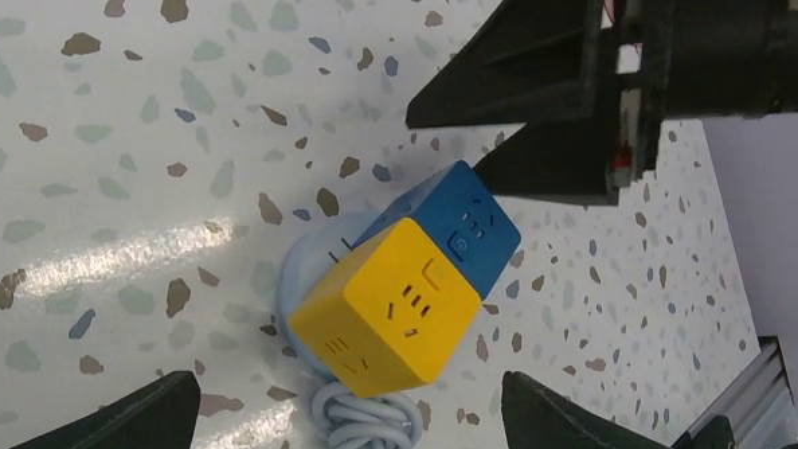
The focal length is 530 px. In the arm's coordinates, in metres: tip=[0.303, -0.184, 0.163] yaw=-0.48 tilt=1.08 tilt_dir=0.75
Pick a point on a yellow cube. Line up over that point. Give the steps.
Yellow cube: pixel (387, 316)
Going straight down, the gripper lands at: (202, 376)
Gap right in the picture: about 0.052 m
Gap up in the picture: about 0.026 m
Picture right, in the arm's axes = (cos(yaw), sin(yaw)) = (cos(-0.48), sin(-0.48)) = (0.887, -0.462)
Picture up, in the arm's axes = (-sin(yaw), cos(yaw)) = (0.462, 0.887)
Move = gap right * picture right + gap up * picture up = 0.052 * (0.887, -0.462) + 0.026 * (0.462, 0.887) = (0.058, -0.001) m
Goal = tip + move = (0.303, -0.184) + (0.058, -0.001) = (0.361, -0.185) m
Distance to move = sqrt(0.058^2 + (-0.001)^2) = 0.058 m
Lined up already (within 0.02 m)? 0.058 >= 0.02, so no
